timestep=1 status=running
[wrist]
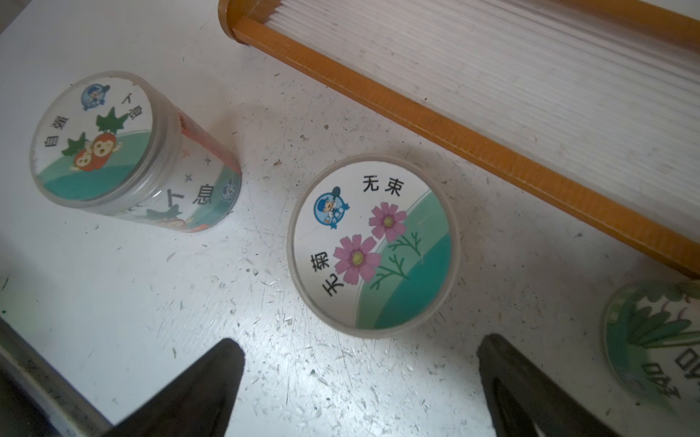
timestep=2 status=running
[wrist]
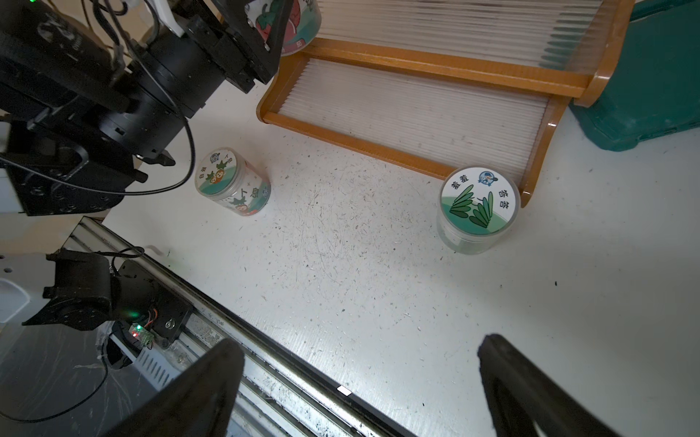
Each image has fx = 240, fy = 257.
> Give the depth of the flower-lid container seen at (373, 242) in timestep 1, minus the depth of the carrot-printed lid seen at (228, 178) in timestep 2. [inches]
-10.4
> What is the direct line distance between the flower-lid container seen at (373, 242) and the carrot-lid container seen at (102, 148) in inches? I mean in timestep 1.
6.5
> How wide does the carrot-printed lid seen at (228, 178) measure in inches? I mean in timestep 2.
3.1
